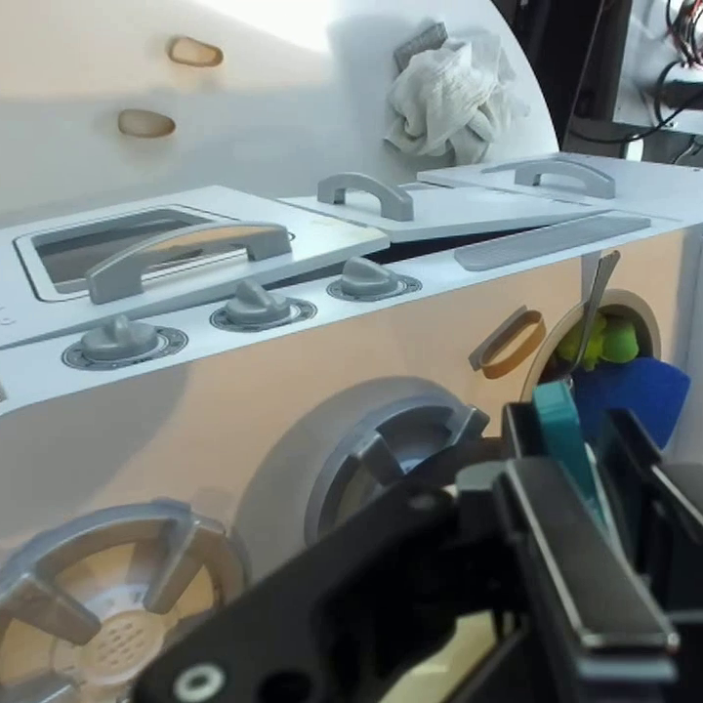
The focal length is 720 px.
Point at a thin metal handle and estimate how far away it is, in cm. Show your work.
Location: (114, 276)
Endpoints: (87, 281), (283, 227)
Size in the image = sqrt((283 - 87)^2 + (281 - 227)^2) = 203 px
Physical size: about 12.1 cm
Distance from the camera = focal length * physical size / size in the image = 720 * 12.1 / 203 = 42.9 cm
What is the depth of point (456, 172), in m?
0.85
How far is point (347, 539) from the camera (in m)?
0.10
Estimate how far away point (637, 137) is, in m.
2.11
